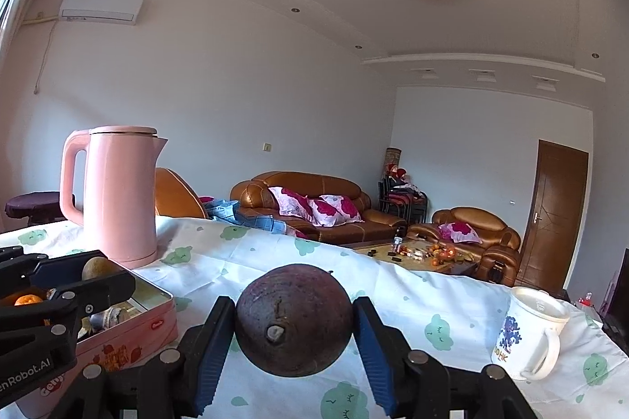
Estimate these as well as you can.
Input: Going to the larger purple fruit seen at (x=294, y=315) after the pink kettle, would the gripper head left or right?
Output: right
Input: After rotating the frame by 180°, which direction from the larger purple fruit seen at (x=294, y=315), right or left, would you look to find the pink kettle?
Output: right
